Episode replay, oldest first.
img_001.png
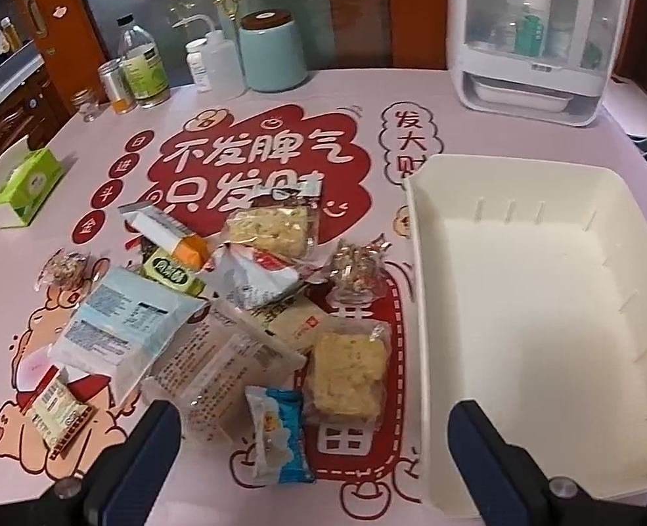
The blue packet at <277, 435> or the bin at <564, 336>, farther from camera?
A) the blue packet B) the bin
B
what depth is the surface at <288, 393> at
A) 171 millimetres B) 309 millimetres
B
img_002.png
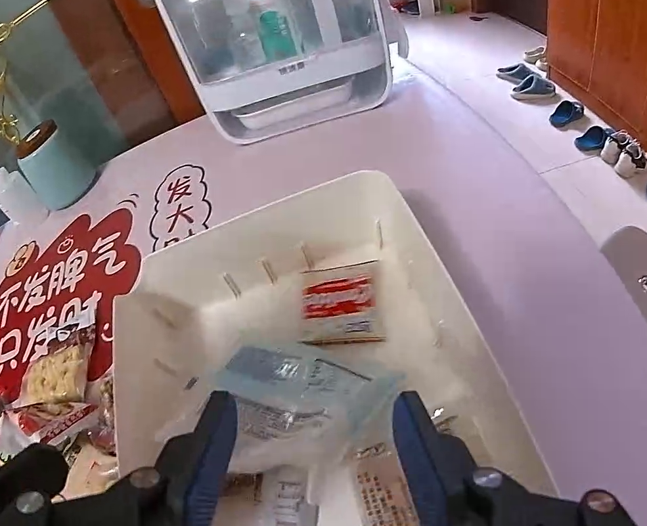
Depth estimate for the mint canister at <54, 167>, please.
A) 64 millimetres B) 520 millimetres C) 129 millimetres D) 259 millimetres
B
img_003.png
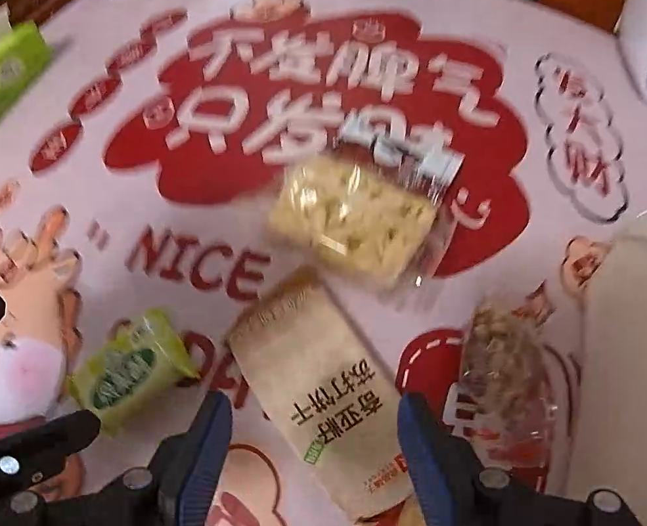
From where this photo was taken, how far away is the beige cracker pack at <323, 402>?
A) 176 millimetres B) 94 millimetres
A
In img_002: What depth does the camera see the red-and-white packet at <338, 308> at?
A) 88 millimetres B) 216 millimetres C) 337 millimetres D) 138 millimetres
C
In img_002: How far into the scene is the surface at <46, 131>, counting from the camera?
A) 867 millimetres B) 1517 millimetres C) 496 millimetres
C
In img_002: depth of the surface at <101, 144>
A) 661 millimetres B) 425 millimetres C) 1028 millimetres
A
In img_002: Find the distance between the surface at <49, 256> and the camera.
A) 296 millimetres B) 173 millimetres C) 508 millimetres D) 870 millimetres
C
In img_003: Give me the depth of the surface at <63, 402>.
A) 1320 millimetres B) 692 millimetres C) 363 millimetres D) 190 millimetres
D
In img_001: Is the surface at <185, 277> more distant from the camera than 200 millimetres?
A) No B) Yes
B
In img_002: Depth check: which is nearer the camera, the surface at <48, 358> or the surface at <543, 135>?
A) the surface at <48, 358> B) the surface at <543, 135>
A
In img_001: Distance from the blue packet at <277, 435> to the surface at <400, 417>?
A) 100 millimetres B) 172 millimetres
A
